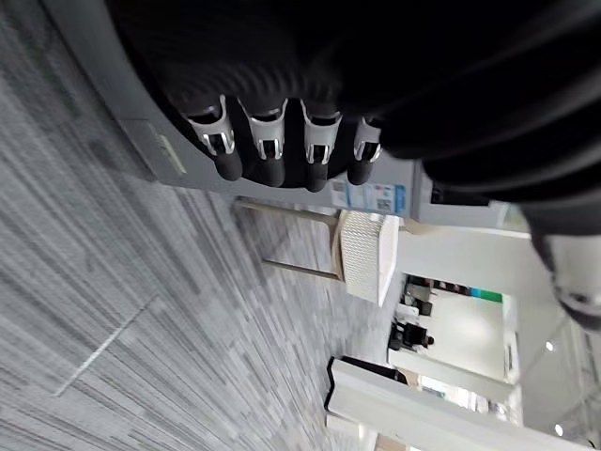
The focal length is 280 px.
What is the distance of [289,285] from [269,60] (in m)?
1.60

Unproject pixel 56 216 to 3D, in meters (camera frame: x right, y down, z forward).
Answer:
(-0.533, -0.037, 0.604)

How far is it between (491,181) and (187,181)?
2.454 ft

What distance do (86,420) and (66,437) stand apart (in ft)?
0.17

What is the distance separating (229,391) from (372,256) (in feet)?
3.12

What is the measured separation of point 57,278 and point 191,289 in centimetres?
40.2

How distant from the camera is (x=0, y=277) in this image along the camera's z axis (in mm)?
540

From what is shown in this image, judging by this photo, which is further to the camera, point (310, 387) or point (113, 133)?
point (310, 387)

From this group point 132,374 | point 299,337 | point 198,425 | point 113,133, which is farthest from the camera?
point 299,337

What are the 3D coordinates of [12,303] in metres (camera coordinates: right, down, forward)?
(-0.591, 0.139, 0.563)

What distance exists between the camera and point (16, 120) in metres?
0.51

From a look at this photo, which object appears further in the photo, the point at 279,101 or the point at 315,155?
the point at 315,155

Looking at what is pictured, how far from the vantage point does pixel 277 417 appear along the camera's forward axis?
1.81 metres

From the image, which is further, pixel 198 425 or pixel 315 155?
pixel 198 425

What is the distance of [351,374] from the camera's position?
2455 mm

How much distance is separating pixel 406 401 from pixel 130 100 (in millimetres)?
2549

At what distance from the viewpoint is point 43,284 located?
1.988 feet

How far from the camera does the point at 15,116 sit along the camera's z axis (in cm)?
50.9

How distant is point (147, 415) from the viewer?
0.93 metres

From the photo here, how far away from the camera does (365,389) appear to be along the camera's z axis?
2375mm

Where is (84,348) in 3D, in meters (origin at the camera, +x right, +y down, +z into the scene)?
(-0.557, 0.287, 0.710)

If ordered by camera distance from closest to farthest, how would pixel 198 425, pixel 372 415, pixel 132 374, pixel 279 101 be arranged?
pixel 279 101, pixel 132 374, pixel 198 425, pixel 372 415

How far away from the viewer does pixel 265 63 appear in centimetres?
6.0
